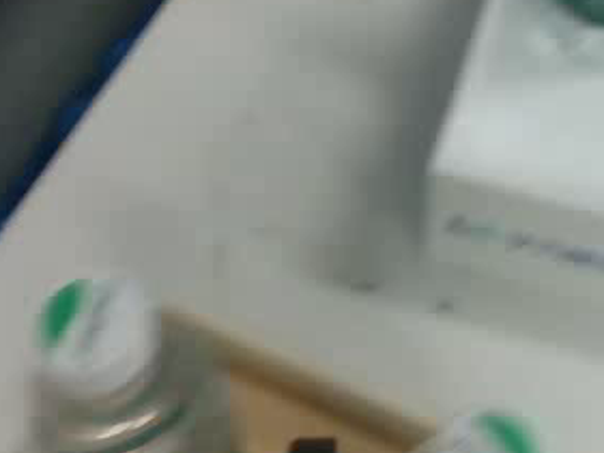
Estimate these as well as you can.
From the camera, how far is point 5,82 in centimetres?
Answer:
about 71.8 centimetres
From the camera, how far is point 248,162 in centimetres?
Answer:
about 58.7 centimetres
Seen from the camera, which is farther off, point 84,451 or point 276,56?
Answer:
point 276,56
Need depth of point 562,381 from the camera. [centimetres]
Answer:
about 53.3 centimetres
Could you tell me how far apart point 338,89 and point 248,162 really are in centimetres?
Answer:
about 5.5 centimetres
